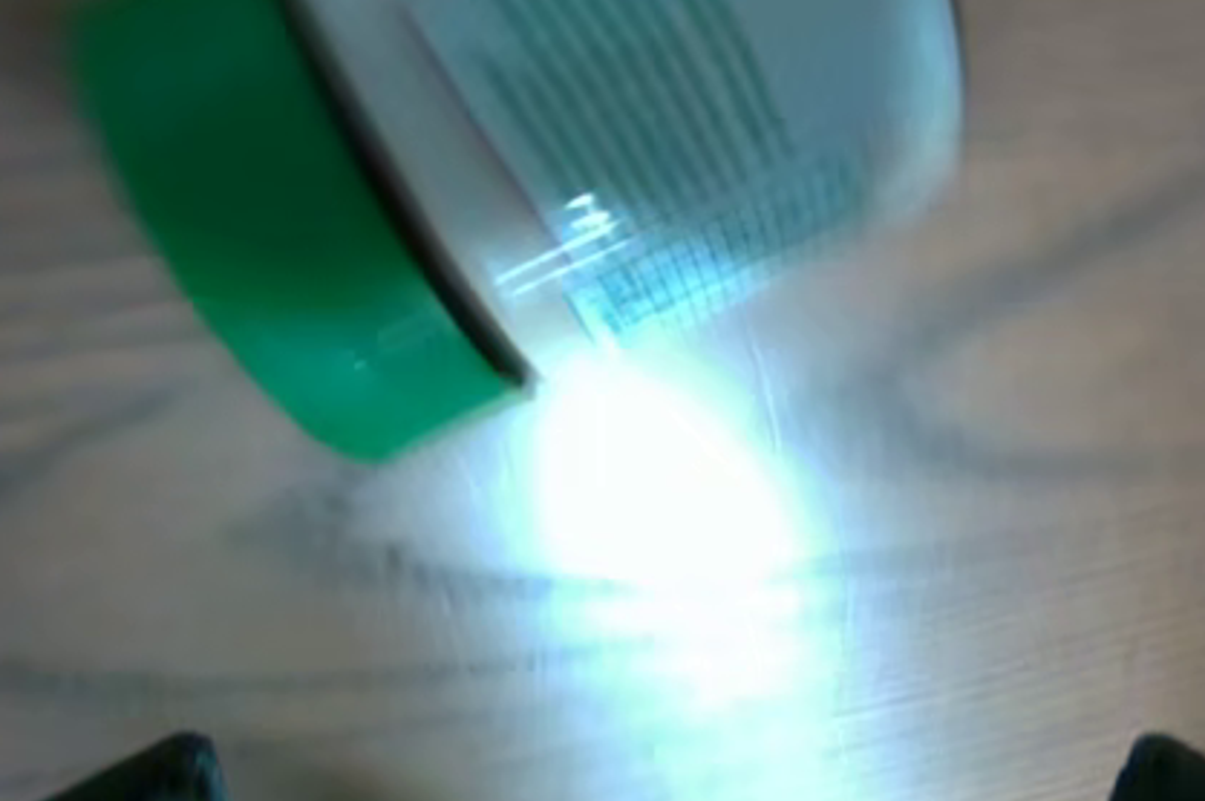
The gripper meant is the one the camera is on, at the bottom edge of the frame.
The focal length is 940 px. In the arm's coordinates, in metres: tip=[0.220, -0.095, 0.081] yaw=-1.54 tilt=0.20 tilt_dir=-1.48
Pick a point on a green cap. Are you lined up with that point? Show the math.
Green cap: pixel (281, 208)
Spot straight below the gripper: (561, 420)
Gap right in the image ≈ -0.031 m
Gap up in the image ≈ 0.054 m
Image right, in the arm's axes = (cos(yaw), sin(yaw)) = (cos(-1.54), sin(-1.54)) = (0.031, -1.000)
Image up, in the arm's axes = (-sin(yaw), cos(yaw)) = (1.000, 0.031)
Move = gap right × image right + gap up × image up = -0.031 × (0.031, -1.000) + 0.054 × (1.000, 0.031) = (0.053, 0.033) m
Target = tip + move = (0.220, -0.095) + (0.053, 0.033) = (0.273, -0.062) m
Distance to move = √(0.053² + 0.033²) = 0.062 m
Lined up (within 0.02 m)? 0.062 ≥ 0.02, so no
